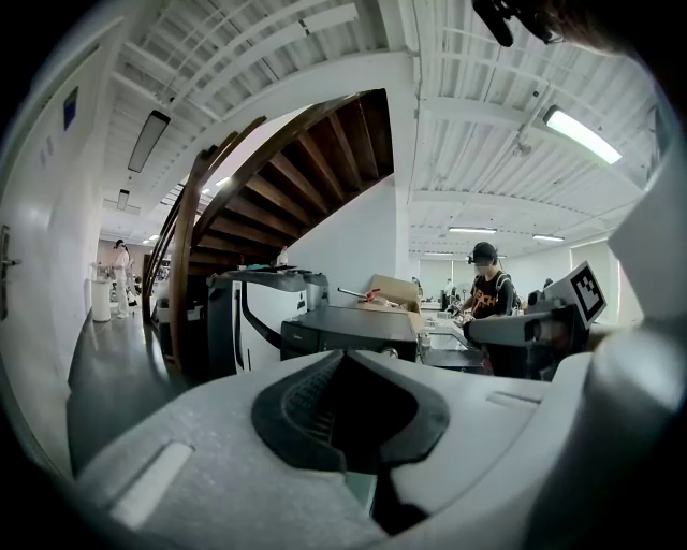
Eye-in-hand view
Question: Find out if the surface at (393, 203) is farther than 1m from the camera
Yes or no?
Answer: yes

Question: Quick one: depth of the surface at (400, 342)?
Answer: The surface at (400, 342) sits 0.55m from the camera.

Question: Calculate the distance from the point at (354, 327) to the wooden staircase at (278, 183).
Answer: A straight line from the point at (354, 327) to the wooden staircase at (278, 183) would be 1.51m long.

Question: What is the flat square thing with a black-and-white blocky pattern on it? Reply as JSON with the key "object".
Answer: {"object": "fiducial marker"}

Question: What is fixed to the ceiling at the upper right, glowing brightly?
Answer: A long light fixture

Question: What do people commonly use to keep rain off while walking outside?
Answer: An umbrella

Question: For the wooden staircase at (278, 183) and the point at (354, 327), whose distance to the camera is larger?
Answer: Of the wooden staircase at (278, 183) and the point at (354, 327), the one sitting further away is the wooden staircase.

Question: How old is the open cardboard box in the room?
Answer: The photo can't show how old the box is.

